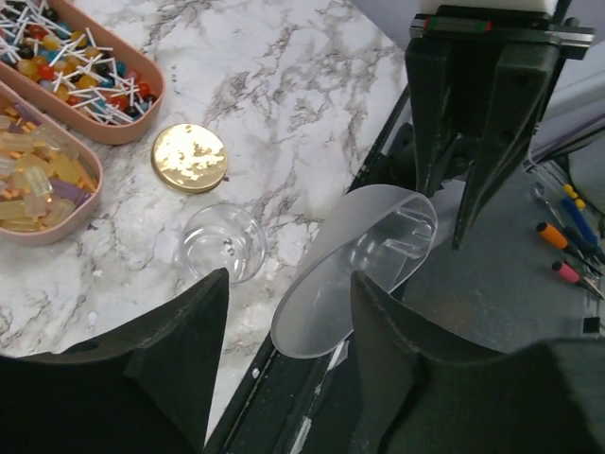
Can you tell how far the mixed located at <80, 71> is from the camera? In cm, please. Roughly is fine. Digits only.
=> 38
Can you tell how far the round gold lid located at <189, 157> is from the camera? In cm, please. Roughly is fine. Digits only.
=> 42
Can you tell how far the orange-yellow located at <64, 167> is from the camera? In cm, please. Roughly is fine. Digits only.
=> 34
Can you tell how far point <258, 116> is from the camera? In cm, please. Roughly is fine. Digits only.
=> 49
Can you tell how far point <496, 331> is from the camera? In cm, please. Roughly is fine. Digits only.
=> 57
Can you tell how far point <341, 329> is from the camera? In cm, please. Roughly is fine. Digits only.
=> 18
